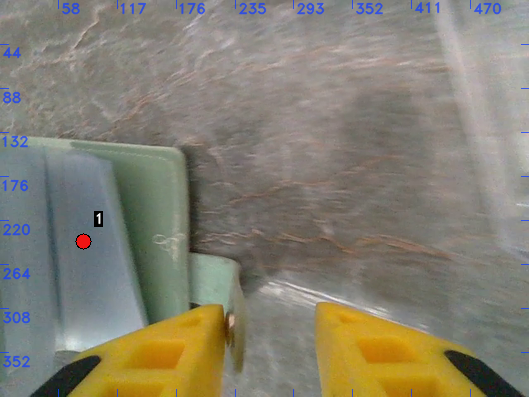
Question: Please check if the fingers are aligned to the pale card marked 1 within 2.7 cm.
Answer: No

